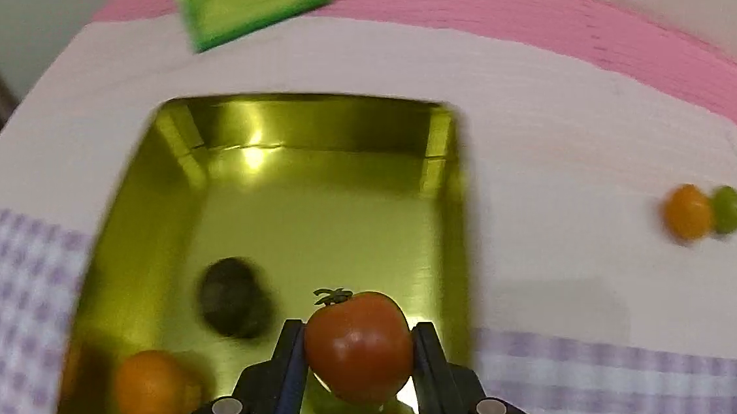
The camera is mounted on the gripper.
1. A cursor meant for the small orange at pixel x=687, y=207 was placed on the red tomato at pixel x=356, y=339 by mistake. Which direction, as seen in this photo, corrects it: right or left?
right
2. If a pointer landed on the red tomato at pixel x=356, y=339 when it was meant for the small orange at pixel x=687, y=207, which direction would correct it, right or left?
right
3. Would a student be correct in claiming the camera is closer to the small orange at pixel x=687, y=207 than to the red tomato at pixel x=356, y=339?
no
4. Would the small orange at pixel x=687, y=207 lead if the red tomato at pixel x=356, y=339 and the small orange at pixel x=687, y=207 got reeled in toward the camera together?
no
